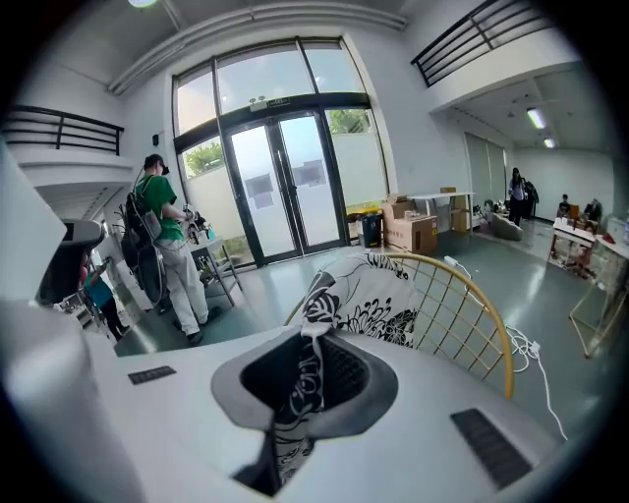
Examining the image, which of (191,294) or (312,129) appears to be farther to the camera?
(312,129)

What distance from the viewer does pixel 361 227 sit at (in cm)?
223.7

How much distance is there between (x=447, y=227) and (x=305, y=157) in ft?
9.340

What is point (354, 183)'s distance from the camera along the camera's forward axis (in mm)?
2279

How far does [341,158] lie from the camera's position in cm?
214.2

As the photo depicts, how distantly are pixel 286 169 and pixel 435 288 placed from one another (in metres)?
2.453

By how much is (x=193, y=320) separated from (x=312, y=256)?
6.083ft

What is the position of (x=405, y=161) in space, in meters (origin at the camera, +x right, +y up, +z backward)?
(1.541, 1.510, -1.966)

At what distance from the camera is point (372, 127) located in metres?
1.986

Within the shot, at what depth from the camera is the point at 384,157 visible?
2.117 meters

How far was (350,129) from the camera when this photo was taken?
1999 millimetres

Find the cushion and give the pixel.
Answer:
[371,293]

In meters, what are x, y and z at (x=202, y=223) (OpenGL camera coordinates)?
(-1.638, 0.451, -1.922)

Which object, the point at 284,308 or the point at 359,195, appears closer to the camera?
the point at 284,308

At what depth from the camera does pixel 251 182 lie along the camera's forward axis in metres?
2.111

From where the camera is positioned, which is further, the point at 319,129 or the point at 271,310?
the point at 319,129

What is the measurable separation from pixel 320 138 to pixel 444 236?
261.5 cm

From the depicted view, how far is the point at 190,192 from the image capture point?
2.016 m
